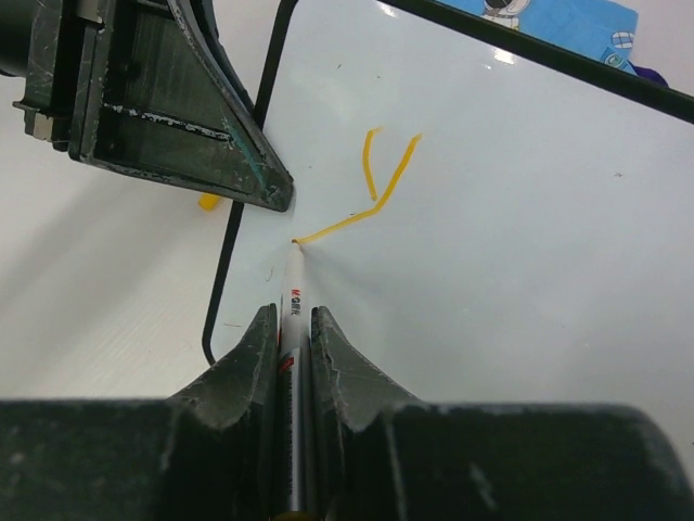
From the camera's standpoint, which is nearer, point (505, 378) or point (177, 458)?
point (177, 458)

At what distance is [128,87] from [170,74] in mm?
17

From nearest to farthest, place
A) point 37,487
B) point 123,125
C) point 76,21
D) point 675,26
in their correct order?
point 37,487
point 76,21
point 123,125
point 675,26

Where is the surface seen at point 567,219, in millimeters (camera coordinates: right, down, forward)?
(69, -13, 154)

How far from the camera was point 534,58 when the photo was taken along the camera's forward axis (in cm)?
14.4

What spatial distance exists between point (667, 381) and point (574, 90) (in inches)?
3.62

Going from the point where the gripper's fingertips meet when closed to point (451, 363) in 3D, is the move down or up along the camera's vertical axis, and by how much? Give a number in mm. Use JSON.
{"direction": "down", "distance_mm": 24}

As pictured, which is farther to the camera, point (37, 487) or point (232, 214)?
point (232, 214)

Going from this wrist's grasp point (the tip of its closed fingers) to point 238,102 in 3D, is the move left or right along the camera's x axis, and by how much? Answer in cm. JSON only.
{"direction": "left", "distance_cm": 2.6}

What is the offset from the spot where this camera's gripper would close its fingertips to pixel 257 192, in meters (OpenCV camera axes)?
(-0.021, -0.045, 0.043)

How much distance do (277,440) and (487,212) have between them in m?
0.110

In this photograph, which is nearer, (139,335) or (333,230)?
(333,230)

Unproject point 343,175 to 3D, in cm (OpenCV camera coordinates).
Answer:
(-0.2, -3.3, 18.2)

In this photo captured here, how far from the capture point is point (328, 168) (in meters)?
0.184

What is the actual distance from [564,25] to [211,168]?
305mm

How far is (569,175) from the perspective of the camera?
15.0 cm

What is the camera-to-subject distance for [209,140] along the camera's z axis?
0.183 meters

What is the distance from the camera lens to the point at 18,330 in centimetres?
30.2

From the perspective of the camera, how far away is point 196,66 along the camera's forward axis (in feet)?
0.569

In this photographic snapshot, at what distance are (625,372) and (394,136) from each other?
108 mm

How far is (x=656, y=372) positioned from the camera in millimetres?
152

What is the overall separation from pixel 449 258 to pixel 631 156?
0.210 ft

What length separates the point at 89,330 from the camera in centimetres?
30.2

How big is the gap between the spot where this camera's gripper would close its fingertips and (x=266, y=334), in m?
0.035

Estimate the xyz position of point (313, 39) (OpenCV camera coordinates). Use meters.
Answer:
(-0.012, -0.079, 0.167)

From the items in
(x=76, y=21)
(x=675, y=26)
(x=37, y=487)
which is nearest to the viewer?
(x=37, y=487)

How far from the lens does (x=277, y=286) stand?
0.217 m
